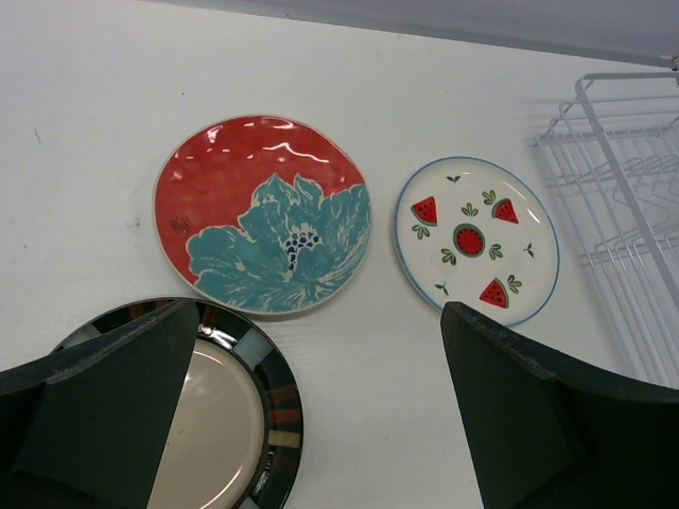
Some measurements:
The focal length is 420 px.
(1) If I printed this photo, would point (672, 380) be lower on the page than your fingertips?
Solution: Yes.
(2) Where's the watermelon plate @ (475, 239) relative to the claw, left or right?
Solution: right
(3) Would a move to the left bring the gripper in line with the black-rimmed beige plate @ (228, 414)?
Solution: Yes.
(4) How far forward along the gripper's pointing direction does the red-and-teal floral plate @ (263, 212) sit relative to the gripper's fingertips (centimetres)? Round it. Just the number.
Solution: 22
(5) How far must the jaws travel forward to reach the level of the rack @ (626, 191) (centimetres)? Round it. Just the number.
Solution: 24
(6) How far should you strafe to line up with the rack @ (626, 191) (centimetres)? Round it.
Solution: 30 to the right
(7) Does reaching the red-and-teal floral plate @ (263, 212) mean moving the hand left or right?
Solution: left
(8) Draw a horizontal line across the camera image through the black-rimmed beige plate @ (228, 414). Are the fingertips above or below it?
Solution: Above.
